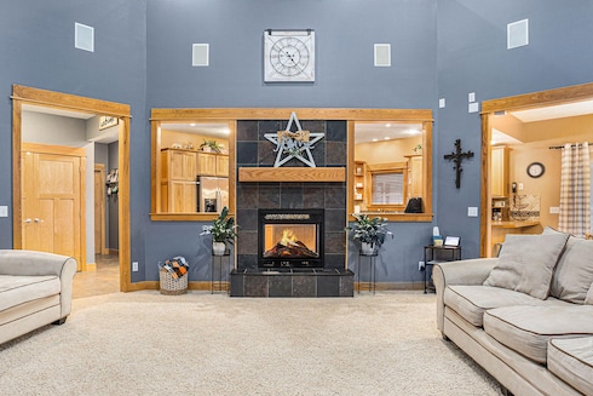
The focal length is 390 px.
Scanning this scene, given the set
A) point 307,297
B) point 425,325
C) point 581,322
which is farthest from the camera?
point 307,297

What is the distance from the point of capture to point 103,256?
27.7ft

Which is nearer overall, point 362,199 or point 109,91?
point 109,91

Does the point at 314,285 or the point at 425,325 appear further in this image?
the point at 314,285

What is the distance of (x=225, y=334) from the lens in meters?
3.34

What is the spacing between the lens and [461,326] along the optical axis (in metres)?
2.82

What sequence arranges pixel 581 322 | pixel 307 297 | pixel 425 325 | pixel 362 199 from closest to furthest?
pixel 581 322
pixel 425 325
pixel 307 297
pixel 362 199

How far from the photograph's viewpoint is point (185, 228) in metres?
5.19

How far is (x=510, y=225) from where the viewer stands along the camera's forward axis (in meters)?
6.82

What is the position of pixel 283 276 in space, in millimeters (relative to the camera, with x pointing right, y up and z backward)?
(-152, -956, -4696)

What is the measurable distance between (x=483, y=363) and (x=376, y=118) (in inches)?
137

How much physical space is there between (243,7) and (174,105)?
5.24 feet

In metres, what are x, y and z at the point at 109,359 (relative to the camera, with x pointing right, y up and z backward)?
(-1.36, -1.17, -2.81)

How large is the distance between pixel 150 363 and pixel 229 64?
389cm

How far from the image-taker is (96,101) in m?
4.81

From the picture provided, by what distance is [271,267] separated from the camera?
5130 mm

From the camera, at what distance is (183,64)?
5.25 m

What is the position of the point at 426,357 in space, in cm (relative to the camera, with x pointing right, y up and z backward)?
(96, -118, -282)

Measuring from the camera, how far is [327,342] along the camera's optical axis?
3.15 metres

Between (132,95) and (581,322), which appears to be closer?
(581,322)

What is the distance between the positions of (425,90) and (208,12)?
3054mm

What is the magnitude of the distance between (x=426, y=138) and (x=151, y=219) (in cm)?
380

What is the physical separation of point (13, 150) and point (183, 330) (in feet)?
9.13
